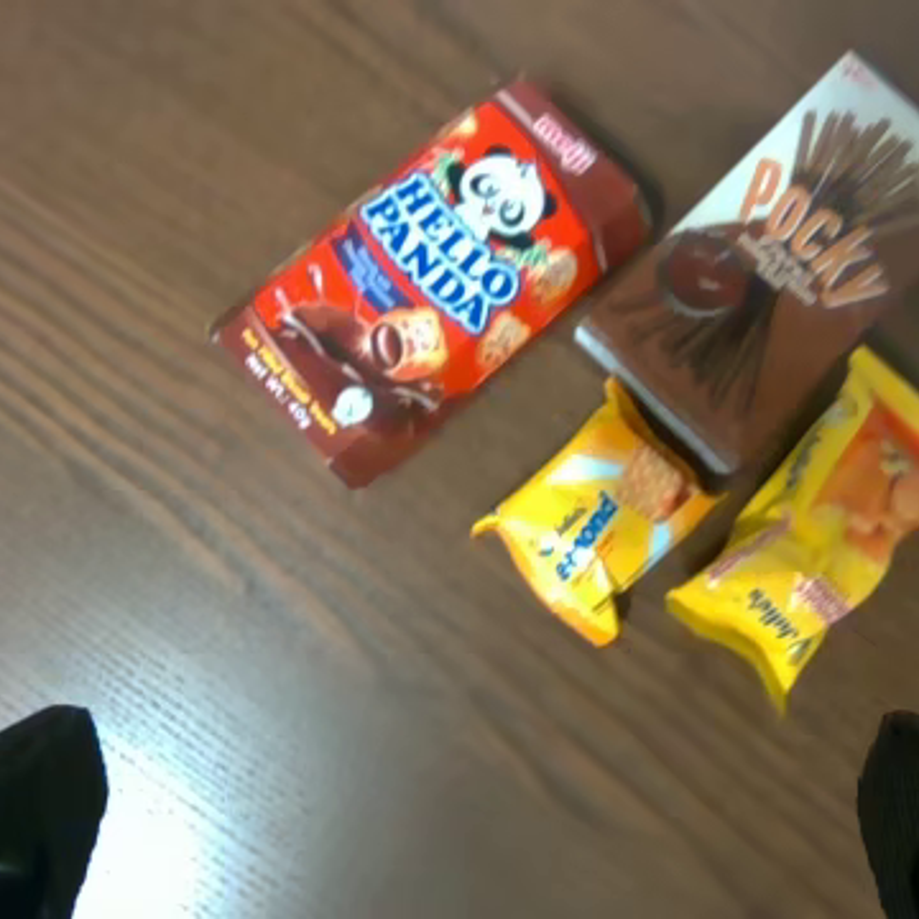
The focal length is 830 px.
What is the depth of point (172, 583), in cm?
30.4
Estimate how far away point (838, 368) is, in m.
0.311
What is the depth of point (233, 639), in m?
0.302
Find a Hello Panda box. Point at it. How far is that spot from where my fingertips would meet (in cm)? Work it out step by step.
Where the fingertips would meet: pixel (467, 753), depth ≈ 9.5 cm
Hello Panda box: pixel (473, 246), depth ≈ 27.8 cm
Ahead = object depth − fingertip depth = 27.8 − 9.5 = 18.3 cm
Right of the fingertips ≈ 0.0 cm
Down from the fingertips ≈ -10.5 cm
Distance = √(ahead² + right² + down²) = √(18.3² + 0.0² + (-10.5)²) = 21.1 cm
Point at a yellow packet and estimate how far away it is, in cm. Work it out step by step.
Pixel: (887, 458)
Edges: (768, 480), (881, 576)
Apparent size = √((881 − 768)² + (576 − 480)²) = 148 px
Actual size ≈ 4.9 cm
Distance from the camera = focal length × actual size / apparent size = 830 × 4.9 / 148 = 27.5 cm
